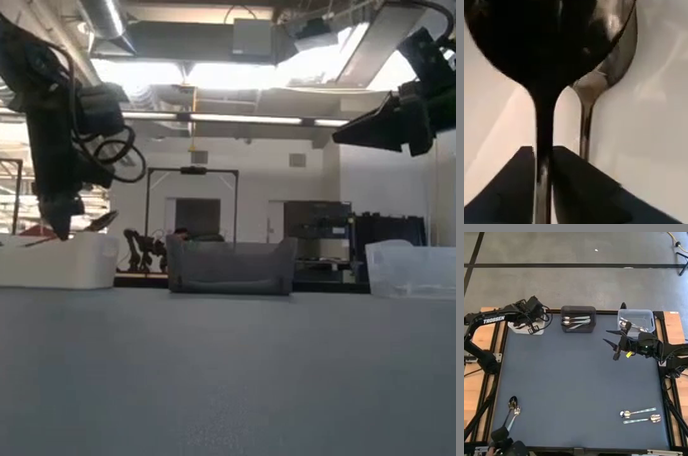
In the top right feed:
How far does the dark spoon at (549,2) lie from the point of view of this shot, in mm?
83 mm
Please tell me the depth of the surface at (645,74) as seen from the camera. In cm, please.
15.7 cm
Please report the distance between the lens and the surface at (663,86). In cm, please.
15.5 cm
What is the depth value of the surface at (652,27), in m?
0.152 m
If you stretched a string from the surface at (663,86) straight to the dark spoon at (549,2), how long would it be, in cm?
8.7 cm
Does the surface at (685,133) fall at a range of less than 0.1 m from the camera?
no
